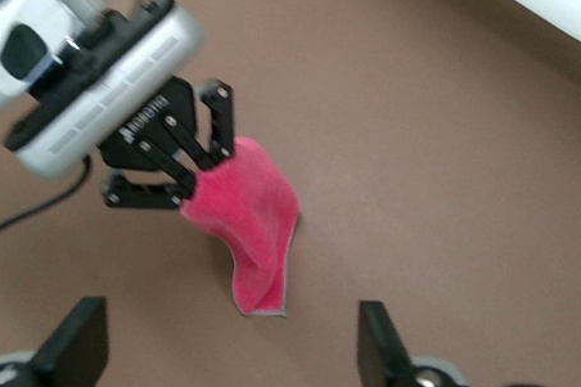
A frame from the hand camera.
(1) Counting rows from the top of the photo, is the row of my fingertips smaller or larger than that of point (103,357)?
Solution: smaller
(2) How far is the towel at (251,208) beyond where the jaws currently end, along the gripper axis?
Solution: ~10.9 in
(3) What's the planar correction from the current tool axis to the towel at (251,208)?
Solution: 0.1 in left, 1.5 in down
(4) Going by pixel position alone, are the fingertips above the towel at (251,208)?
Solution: no
